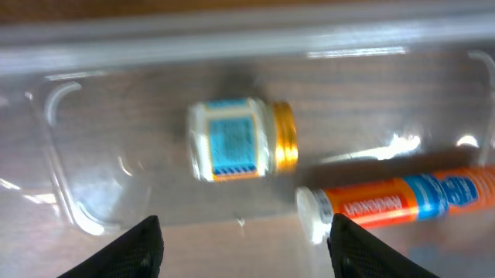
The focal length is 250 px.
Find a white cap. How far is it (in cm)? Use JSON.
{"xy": [317, 228], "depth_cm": 15.6}
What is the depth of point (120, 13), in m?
0.136
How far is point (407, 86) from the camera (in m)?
0.161
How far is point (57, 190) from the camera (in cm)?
16.6
